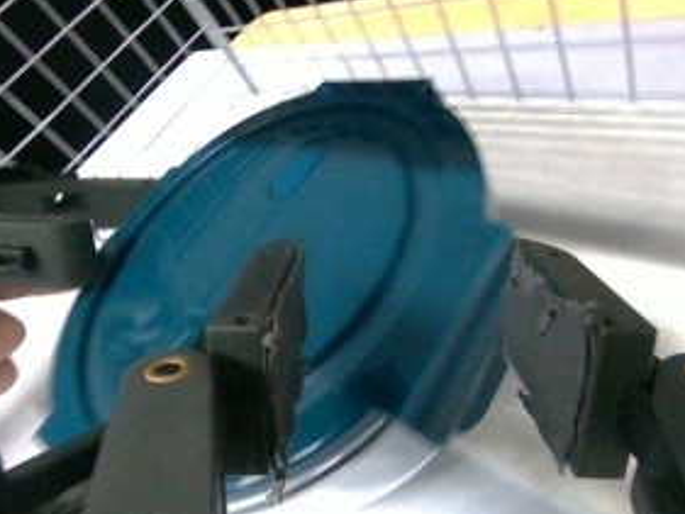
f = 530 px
Input: depth from camera for the spot at pixel [520, 503]
Tell me briefly.
Output: Approximately 15.9cm.
Input: depth from camera for the spot at pixel [666, 208]
Tell me briefly.
Output: 17.3cm or so.
Input: distance from the spot at pixel [520, 503] to the spot at pixel [666, 208]? Tell me briefly.
Output: Around 10.7cm, point to point.
